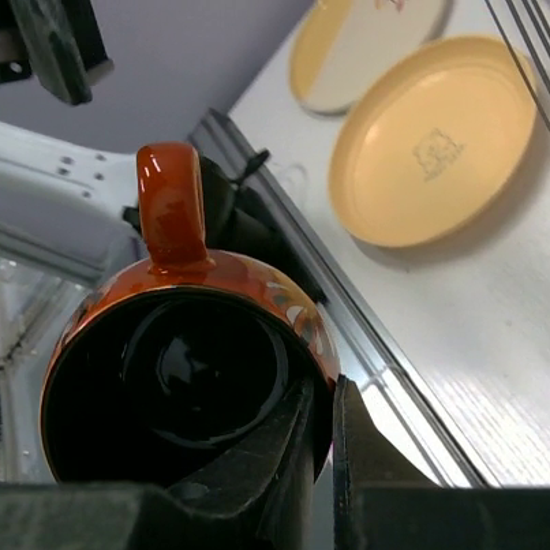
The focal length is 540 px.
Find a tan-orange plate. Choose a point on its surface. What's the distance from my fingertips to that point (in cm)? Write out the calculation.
Where the fingertips would meet: at (325, 390), depth: about 14.9 cm
Tan-orange plate: at (436, 138), depth: about 47.2 cm
Ahead = object depth - fingertip depth = 47.2 - 14.9 = 32.3 cm
Right of the fingertips: about 8.6 cm
Down from the fingertips: about -18.2 cm
Distance = sqrt(ahead^2 + right^2 + down^2) = sqrt(32.3^2 + 8.6^2 + (-18.2)^2) = 38.1 cm
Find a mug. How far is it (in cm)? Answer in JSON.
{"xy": [175, 359], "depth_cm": 16.5}
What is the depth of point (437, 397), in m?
0.402
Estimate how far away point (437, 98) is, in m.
0.483
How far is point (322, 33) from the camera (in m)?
0.624
